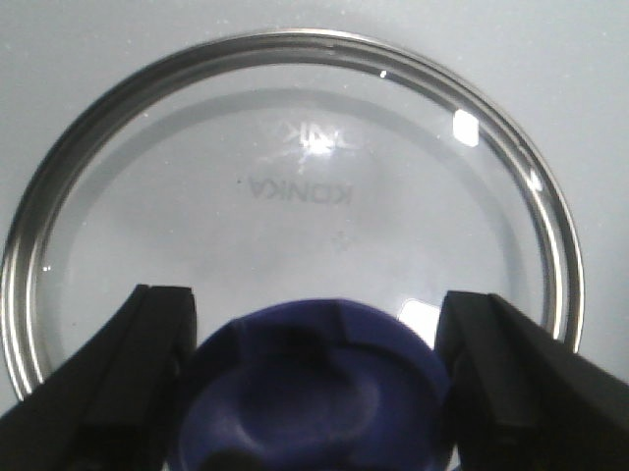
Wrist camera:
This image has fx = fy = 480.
From where this photo was taken, how far away is pixel [419, 284]?
A. 17.1 centimetres
B. 27.4 centimetres
=> A.
Estimate the camera's range to pixel [229, 136].
A. 5.9 centimetres
B. 3.6 centimetres
C. 9.6 centimetres
D. 15.8 centimetres
=> D.
Tell me how far into the scene pixel [536, 384] sits, measured from the camera.
A. 4.3 centimetres
B. 15.2 centimetres
C. 8.1 centimetres
=> C.
Which is further off, pixel [10, 341] or pixel [508, 404]?
A. pixel [10, 341]
B. pixel [508, 404]
=> A.
Work out how far pixel [207, 387] is from the camera's viewpoint.
A. 9.0 centimetres
B. 4.2 centimetres
=> A.
Please report the distance between the lens and pixel [351, 410].
A. 5.7 centimetres
B. 9.2 centimetres
C. 3.5 centimetres
D. 14.9 centimetres
=> B.
How long would a straight line from pixel [229, 136] to pixel [351, 410] be?
A. 18.3 centimetres
B. 9.7 centimetres
=> B.
